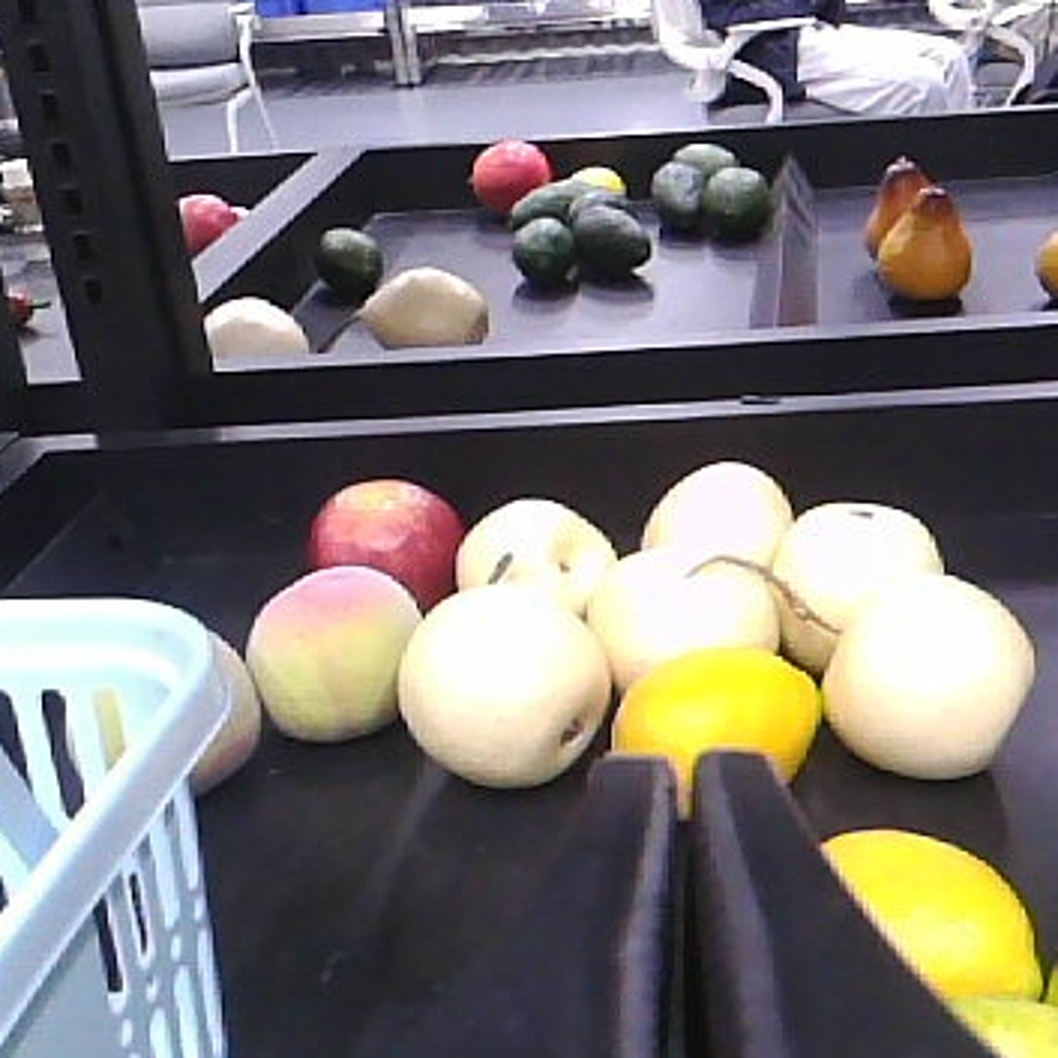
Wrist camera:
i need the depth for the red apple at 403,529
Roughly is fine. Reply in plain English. Approximately 72cm.
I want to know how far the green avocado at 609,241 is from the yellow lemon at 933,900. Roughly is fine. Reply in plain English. Straight line: 91cm.
